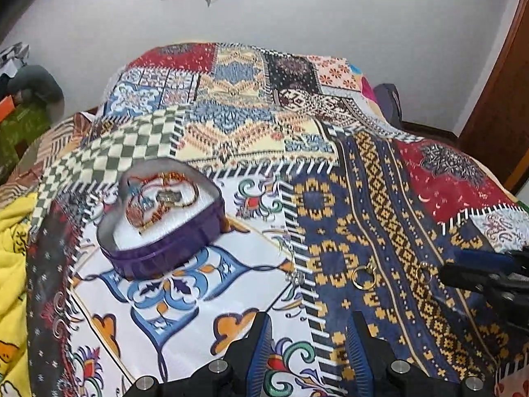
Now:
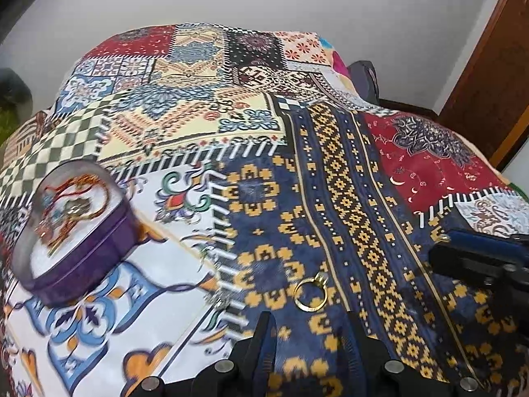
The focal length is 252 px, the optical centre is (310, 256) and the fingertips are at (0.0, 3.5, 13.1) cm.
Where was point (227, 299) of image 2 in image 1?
[303, 277]
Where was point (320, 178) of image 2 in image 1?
[365, 193]
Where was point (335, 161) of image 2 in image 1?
[376, 181]
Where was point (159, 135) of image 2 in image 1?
[233, 147]
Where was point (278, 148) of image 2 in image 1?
[333, 168]
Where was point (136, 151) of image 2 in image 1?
[213, 158]
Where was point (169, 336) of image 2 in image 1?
[255, 303]
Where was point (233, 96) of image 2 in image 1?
[290, 120]
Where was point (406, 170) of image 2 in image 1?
[431, 190]
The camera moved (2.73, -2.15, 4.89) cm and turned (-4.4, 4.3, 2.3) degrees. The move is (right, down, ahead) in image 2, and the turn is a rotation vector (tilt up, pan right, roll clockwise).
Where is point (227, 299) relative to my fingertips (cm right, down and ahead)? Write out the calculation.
Same point in image 1: (303, 277)
Lens distortion: small
Corrected for the turn = (303, 277) rotated by (4.4, -4.3, -2.3) degrees = (285, 258)
Parallax in x = 285 - 227 = 58 px
Pixels from centre = 285 - 310 = -25 px
Depth = (focal length * move right - pixels from centre * move ahead) / parallax = (252 * 2.73 - (-25) * 4.89) / 58 = (687.96 - (-122.25)) / 58 = 810.21 / 58 = 14.0 cm
Right of the camera ≈ -4.8 cm
Down from the camera ≈ 2.5 cm
Offset = (right, down, depth) - fingertips = (-4.8, 2.5, 14.0) - (0.0, 3.5, 13.1) = (-4.8, -1.0, 0.9) cm
Is that point where the fingertips would close? maybe
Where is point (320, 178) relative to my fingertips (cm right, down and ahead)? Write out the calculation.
Same point in image 1: (365, 193)
Lens distortion: too large to triangulate
Depth by eye ≈ 20.0 cm
Right of the camera ≈ 0.8 cm
Down from the camera ≈ -6.4 cm
Offset = (right, down, depth) - fingertips = (0.8, -6.4, 20.0) - (0.0, 3.5, 13.1) = (0.8, -9.9, 6.9) cm
Is that point where the fingertips would close? no
